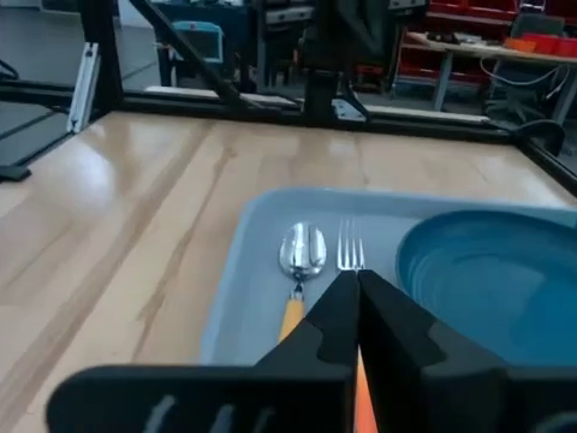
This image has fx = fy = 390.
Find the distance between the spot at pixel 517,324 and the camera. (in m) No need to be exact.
I'd say 0.29 m.
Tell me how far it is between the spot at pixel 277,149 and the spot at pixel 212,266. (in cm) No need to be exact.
Somewhere around 28 cm.
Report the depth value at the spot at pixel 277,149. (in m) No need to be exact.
The spot at pixel 277,149 sits about 0.57 m away.
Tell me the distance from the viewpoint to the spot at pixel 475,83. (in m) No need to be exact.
It's about 3.04 m away.
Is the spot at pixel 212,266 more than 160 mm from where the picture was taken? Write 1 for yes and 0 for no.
1
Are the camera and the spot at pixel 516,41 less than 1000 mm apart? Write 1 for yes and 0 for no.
0
